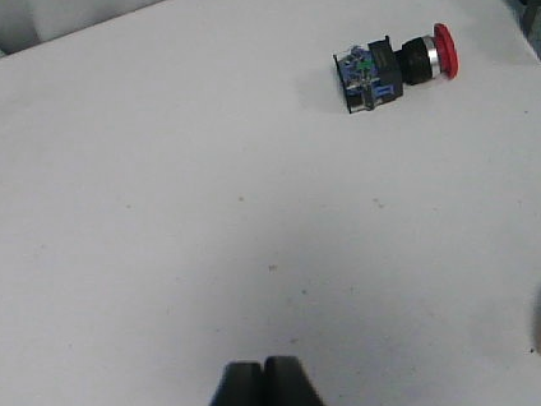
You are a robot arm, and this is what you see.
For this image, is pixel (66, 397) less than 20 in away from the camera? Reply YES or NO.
YES.

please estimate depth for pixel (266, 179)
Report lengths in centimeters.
Roughly 39.6 cm.

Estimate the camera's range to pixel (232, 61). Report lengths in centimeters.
Roughly 44.5 cm from the viewpoint.

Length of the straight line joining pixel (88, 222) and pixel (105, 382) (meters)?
approx 0.105 m

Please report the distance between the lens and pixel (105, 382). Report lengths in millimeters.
Somewhere near 356 mm.

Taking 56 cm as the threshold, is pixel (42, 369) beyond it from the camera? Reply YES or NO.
NO.

